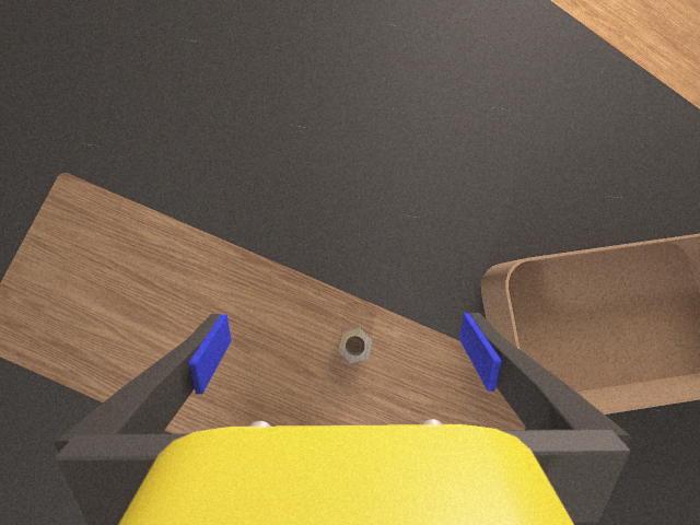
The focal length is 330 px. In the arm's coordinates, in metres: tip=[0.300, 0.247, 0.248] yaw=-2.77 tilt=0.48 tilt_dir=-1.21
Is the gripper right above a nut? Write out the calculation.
Nut: pixel (361, 352)
Where the gripper would land: (345, 307)
Offset right in the image ≈ 0.017 m
Offset up in the image ≈ -0.047 m
Image right, in the arm's axes = (cos(yaw), sin(yaw)) = (cos(-2.77), sin(-2.77)) = (-0.932, -0.363)
Image up, in the arm's axes = (-sin(yaw), cos(yaw)) = (0.363, -0.932)
Move = offset right × image right + offset up × image up = 0.017 × (-0.932, -0.363) + (-0.047) × (0.363, -0.932) = (-0.033, 0.038) m
Goal = tip + move = (0.300, 0.247) + (-0.033, 0.038) = (0.267, 0.285) m
Distance to move = √((-0.033)² + 0.038²) = 0.050 m
Lined up (within 0.02 m)? 0.050 ≥ 0.02, so no
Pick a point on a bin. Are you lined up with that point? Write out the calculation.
Bin: pixel (607, 319)
Where the gripper would land: (345, 307)
Offset right in the image ≈ 0.290 m
Offset up in the image ≈ -0.016 m
Image right, in the arm's axes = (cos(yaw), sin(yaw)) = (cos(-2.77), sin(-2.77)) = (-0.932, -0.363)
Image up, in the arm's axes = (-sin(yaw), cos(yaw)) = (0.363, -0.932)
Move = offset right × image right + offset up × image up = 0.290 × (-0.932, -0.363) + (-0.016) × (0.363, -0.932) = (-0.276, -0.090) m
Goal = tip + move = (0.300, 0.247) + (-0.276, -0.090) = (0.024, 0.157) m
Distance to move = √((-0.276)² + (-0.090)²) = 0.290 m
Lined up (within 0.02 m)? 0.290 ≥ 0.02, so no
